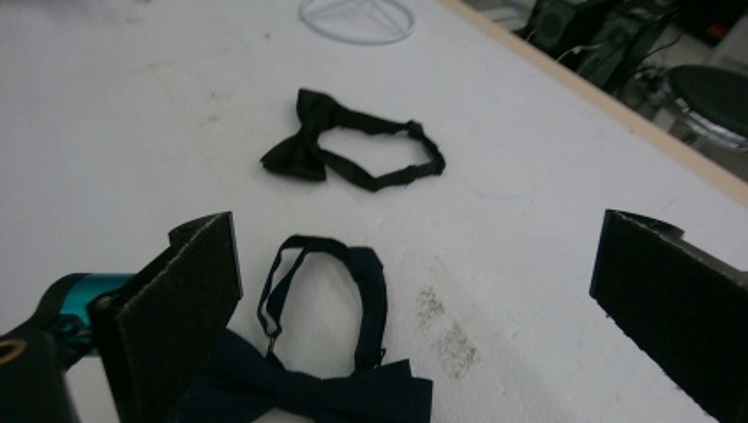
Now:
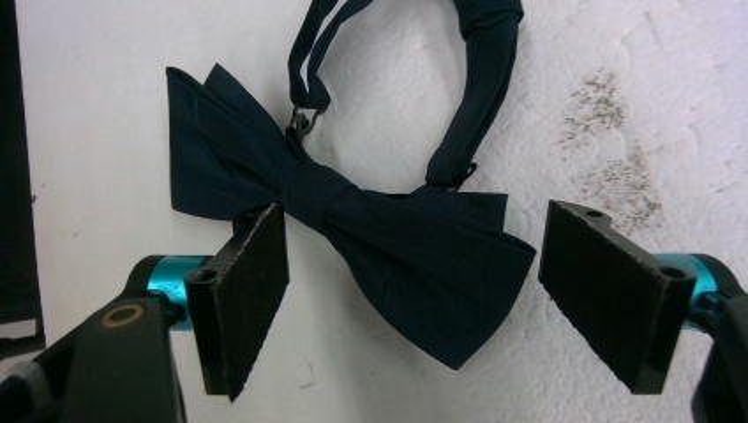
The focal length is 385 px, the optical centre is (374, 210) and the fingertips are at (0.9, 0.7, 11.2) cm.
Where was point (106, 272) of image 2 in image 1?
out of view
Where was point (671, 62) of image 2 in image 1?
[453, 277]
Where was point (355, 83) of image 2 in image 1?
[293, 315]
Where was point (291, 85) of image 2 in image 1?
[262, 324]
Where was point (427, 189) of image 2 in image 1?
[361, 370]
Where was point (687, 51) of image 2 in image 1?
[458, 271]
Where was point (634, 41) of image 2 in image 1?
[434, 269]
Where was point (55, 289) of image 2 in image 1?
out of view
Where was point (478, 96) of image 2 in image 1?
[373, 311]
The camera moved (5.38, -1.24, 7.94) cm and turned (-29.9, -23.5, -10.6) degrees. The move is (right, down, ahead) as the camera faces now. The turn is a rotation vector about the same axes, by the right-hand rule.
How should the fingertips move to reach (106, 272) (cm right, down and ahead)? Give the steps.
In image 1: out of view, so can't triangulate
Depth by eye ~ 14.7 cm
Right of the camera = (x - centre x) * depth / focal length = (106 - 374) * 14.7 / 385 = -10.2 cm
Down from the camera = (y - centre y) * depth / focal length = (272 - 210) * 14.7 / 385 = 2.4 cm
From the fingertips = (right, down, depth) - fingertips = (-10.2, 2.4, 14.7) - (0.9, 0.7, 11.2) = (-11.1, 1.7, 3.5) cm
Between the fingers? no
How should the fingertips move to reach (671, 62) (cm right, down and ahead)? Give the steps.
In image 1: (453, 277)
Lens distortion: small
With the camera's turn undone = (453, 277) rotated by (29.9, 23.5, 10.6) degrees = (658, 96)
Disparity in y = 96 - 62 = 34 px
Pixels from centre = 96 - 210 = -114 px
Depth = (focal length * move down - pixels from centre * move ahead) / disparity = (385 * (-1.24) - (-114) * 7.94) / 34 = (-477.4 - (-905.16)) / 34 = 427.76 / 34 = 12.6 cm
Right of the camera = (x - centre x) * depth / focal length = (671 - 374) * 12.6 / 385 = 9.7 cm
Down from the camera = (y - centre y) * depth / focal length = (62 - 210) * 12.6 / 385 = -4.8 cm
From the fingertips = (right, down, depth) - fingertips = (9.7, -4.8, 12.6) - (0.9, 0.7, 11.2) = (8.8, -5.5, 1.4) cm
Between the fingers? no
